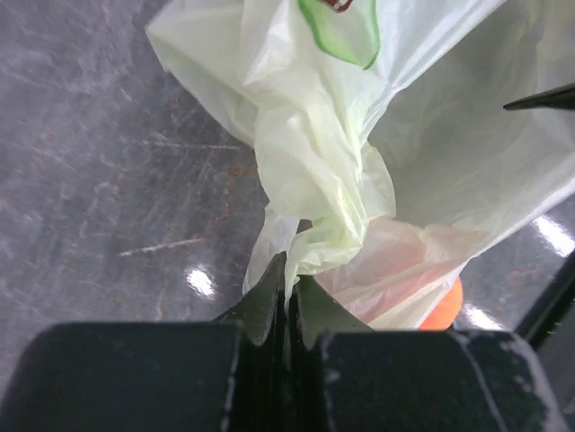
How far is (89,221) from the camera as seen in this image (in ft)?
0.913

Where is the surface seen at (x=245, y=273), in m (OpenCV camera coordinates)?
(-0.040, 0.048, 0.301)

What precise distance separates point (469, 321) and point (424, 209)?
12.4 centimetres

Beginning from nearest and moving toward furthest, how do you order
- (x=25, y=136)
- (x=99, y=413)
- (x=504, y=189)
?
(x=99, y=413) → (x=25, y=136) → (x=504, y=189)

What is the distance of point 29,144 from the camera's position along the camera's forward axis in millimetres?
269

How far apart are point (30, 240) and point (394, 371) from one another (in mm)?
320

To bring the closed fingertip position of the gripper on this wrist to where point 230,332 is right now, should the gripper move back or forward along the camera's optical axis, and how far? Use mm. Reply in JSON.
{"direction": "back", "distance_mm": 112}

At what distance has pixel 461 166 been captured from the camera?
0.323 m

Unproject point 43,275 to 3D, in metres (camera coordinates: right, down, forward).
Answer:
(-0.196, 0.046, 0.274)

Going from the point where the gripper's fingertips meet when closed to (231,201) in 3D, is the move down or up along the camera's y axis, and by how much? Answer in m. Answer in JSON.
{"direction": "up", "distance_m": 0.032}

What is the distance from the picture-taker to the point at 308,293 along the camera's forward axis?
10.2cm

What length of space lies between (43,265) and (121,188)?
0.085 meters

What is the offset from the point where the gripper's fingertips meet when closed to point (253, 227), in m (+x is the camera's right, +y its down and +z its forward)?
(-0.031, -0.010, 0.152)

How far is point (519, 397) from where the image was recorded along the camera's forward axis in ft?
0.102

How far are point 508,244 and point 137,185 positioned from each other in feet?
1.137

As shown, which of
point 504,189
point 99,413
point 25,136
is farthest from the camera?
point 504,189

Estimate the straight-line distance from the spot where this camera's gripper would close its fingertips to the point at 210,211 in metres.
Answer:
0.161

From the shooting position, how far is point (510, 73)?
0.315m

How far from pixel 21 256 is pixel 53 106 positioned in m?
0.119

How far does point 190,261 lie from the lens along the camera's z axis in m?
0.293

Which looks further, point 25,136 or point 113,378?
point 25,136

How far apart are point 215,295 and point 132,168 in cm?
12.4

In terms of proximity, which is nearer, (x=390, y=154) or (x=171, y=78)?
(x=171, y=78)

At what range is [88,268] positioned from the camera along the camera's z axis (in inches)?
11.00

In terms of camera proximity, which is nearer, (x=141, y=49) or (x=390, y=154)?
(x=141, y=49)

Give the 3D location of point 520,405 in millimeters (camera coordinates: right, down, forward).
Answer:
(20, 16, 31)

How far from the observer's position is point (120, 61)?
0.278 meters
